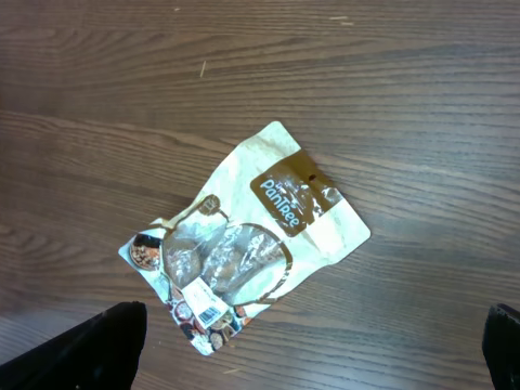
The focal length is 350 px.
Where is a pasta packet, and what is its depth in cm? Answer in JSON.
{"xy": [268, 226], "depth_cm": 34.7}
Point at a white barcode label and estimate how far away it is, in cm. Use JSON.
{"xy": [208, 307], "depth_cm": 36.8}
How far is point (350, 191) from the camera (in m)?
0.354
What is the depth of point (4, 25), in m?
0.519
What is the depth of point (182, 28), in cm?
42.6
